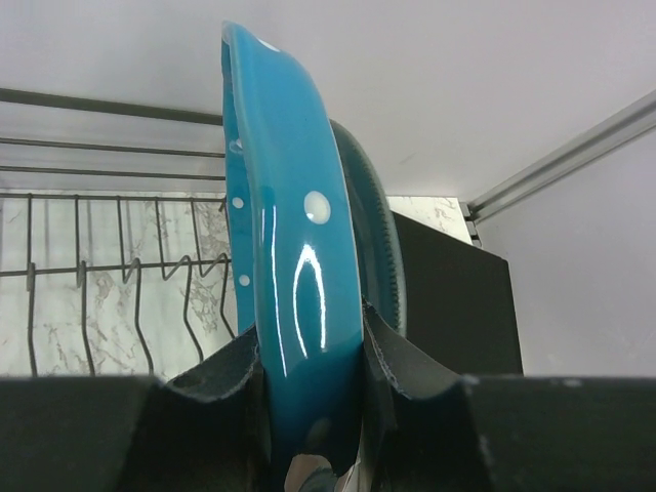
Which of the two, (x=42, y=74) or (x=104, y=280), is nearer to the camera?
(x=42, y=74)

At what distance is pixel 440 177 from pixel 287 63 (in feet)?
1.345

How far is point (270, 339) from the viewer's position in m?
0.088

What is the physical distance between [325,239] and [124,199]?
315mm

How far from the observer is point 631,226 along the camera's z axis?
1.462 feet

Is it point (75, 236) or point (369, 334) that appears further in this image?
point (75, 236)

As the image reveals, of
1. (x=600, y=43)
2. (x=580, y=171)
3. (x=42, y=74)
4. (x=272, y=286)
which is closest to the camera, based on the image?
(x=272, y=286)

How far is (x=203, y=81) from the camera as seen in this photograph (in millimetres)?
259

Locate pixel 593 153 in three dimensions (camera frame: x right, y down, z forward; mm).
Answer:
(314, -110, 464)

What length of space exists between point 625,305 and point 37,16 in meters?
0.579

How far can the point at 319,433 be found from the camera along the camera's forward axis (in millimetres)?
93

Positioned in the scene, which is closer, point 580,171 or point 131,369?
point 131,369

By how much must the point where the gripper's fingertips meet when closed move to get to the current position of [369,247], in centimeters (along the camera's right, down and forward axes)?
(2.1, -2.0, 2.9)

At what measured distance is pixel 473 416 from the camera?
0.036 meters

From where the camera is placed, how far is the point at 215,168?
1.162 feet

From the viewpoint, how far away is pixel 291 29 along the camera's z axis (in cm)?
23.4

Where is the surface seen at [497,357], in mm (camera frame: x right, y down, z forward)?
(209, 134, 485)

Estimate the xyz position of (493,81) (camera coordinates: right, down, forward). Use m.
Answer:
(0.137, -0.136, 0.327)

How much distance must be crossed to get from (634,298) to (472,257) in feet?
0.593

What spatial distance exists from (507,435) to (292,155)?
0.266 feet

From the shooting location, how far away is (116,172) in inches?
12.62

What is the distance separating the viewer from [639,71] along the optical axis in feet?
1.180

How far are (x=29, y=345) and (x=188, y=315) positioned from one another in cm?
11.3

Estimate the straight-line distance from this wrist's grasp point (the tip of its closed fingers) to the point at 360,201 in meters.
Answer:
0.056

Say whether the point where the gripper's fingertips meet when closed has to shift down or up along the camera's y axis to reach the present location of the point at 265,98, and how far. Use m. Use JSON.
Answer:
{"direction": "up", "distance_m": 0.060}

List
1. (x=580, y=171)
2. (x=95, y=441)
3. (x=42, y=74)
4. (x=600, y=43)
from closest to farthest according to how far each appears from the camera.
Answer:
(x=95, y=441) < (x=42, y=74) < (x=600, y=43) < (x=580, y=171)

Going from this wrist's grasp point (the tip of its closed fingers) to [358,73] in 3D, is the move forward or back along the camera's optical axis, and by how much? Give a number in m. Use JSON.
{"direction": "forward", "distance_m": 0.135}
